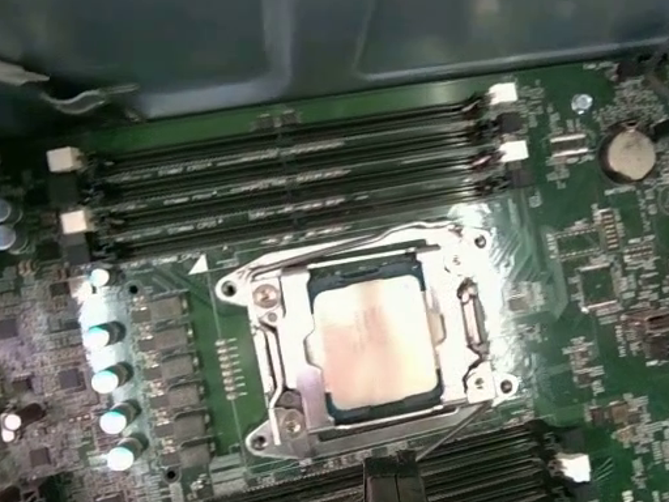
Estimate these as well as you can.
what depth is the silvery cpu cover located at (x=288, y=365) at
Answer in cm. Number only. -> 18.1
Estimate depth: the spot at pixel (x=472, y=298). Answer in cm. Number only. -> 18.8
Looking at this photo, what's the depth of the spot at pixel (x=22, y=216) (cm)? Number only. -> 18.1
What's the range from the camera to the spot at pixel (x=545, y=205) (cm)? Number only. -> 19.9
